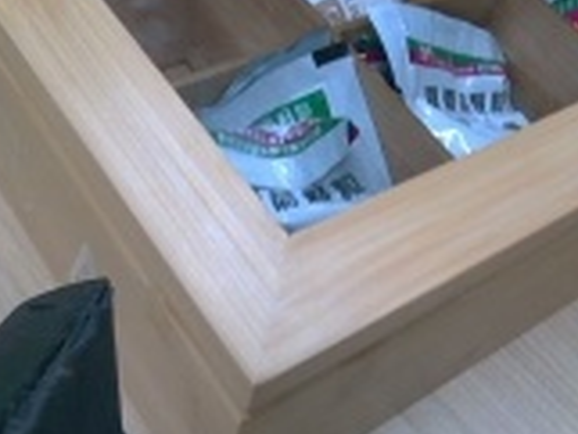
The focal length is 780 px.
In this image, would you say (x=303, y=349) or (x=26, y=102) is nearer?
(x=303, y=349)

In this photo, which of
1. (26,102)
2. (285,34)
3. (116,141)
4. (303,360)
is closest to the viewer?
(303,360)

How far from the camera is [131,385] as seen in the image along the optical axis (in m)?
0.210

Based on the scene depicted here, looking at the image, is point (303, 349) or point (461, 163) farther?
point (461, 163)

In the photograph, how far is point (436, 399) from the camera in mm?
234

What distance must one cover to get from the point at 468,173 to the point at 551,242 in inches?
1.29

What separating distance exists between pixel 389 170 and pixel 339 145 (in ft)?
0.087

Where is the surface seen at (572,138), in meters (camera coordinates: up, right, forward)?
(0.018, 0.067, 0.183)

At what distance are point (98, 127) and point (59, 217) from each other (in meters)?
0.048

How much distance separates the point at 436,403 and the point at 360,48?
0.351ft

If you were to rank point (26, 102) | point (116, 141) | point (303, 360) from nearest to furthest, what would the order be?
point (303, 360) → point (116, 141) → point (26, 102)

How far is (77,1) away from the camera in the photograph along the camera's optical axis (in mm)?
182

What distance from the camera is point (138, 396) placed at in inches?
8.13

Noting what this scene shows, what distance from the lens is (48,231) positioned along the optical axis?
219 millimetres

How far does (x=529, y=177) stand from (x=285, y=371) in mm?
75

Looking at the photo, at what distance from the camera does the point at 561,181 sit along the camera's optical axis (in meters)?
0.174

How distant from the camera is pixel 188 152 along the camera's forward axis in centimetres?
16.0

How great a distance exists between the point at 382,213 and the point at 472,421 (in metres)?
0.102

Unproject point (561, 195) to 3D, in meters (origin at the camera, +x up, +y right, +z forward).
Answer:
(0.005, 0.060, 0.171)

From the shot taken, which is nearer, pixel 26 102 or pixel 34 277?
pixel 26 102

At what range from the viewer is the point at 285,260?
148 mm

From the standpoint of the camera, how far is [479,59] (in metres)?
0.242

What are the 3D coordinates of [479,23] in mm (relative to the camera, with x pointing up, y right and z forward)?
(60, 60, 248)
